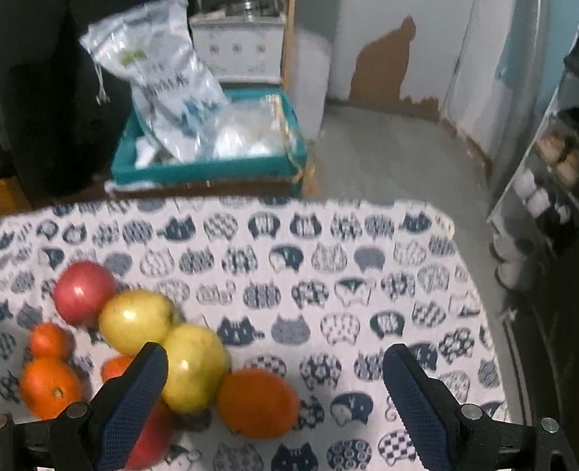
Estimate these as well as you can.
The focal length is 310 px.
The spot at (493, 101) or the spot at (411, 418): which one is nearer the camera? the spot at (411, 418)
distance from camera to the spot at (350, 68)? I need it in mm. 1432 mm
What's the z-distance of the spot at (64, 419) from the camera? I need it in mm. 56 mm
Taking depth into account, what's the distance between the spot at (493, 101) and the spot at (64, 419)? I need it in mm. 1796 mm
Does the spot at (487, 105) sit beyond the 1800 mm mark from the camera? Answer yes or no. no
